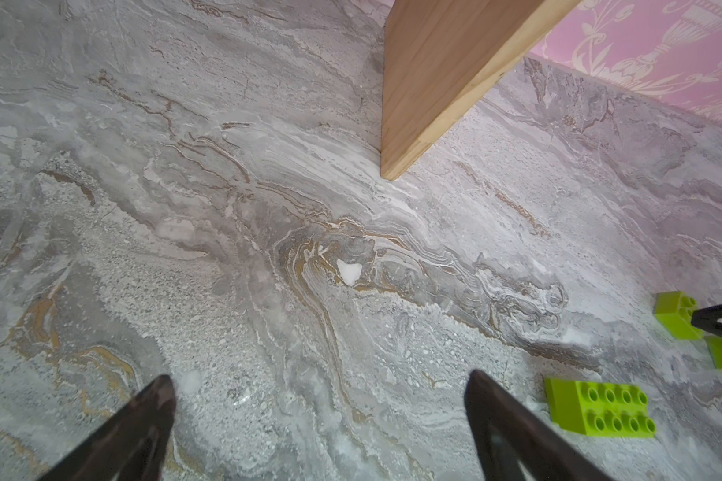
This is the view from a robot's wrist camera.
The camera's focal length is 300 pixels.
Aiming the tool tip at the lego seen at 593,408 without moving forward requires 193 millimetres to the right and 120 millimetres down.
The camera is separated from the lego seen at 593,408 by 210 millimetres.
